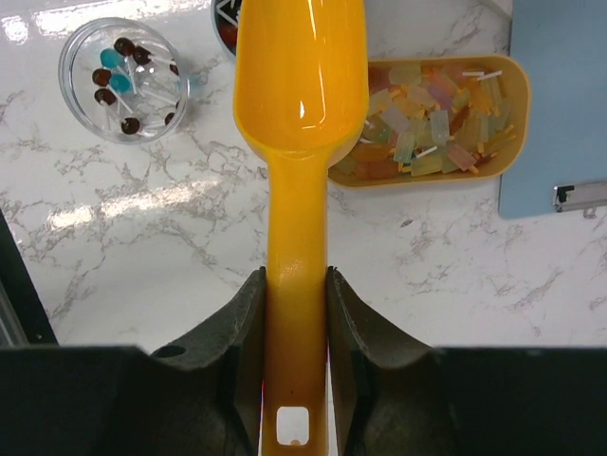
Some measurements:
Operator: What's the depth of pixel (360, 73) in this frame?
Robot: Approx. 166 millimeters
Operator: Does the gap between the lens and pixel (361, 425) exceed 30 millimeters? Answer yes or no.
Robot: Yes
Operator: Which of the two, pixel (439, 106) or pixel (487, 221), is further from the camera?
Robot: Pixel (487, 221)
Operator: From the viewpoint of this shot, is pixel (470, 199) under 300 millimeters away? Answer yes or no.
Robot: No
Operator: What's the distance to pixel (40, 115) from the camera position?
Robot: Approx. 303 millimeters
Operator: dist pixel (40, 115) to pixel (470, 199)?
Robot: Approx. 399 millimeters
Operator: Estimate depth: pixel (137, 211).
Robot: Approx. 334 millimeters
